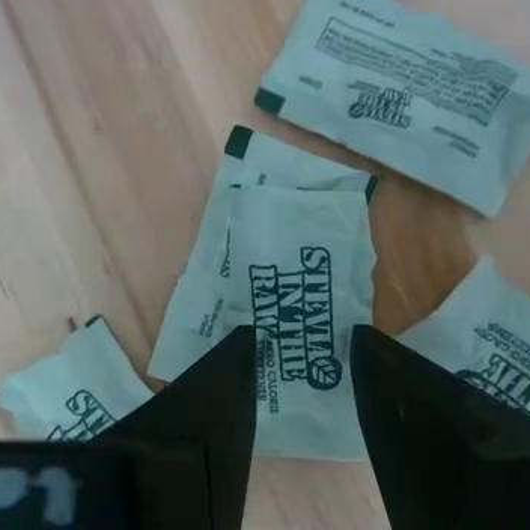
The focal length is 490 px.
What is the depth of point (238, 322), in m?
0.108
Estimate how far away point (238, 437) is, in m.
0.076
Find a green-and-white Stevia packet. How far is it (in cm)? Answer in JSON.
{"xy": [493, 336], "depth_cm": 10.1}
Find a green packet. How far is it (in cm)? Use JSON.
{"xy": [383, 79], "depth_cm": 10.3}
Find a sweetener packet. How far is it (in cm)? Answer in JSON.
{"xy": [301, 250], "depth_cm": 10.4}
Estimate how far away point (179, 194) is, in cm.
11.2
